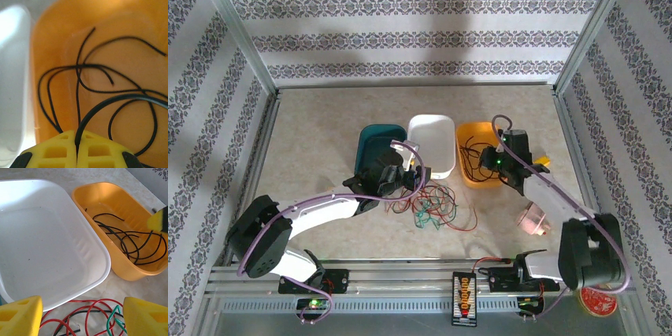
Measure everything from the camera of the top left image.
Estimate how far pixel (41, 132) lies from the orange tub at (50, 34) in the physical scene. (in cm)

13.6 centimeters.

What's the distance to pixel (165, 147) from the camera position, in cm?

15.1 centimeters.

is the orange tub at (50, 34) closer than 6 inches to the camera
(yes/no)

No.

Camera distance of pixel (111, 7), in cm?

19.4 centimeters.

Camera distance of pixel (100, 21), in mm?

211 millimeters.

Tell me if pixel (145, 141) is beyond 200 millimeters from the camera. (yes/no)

No.

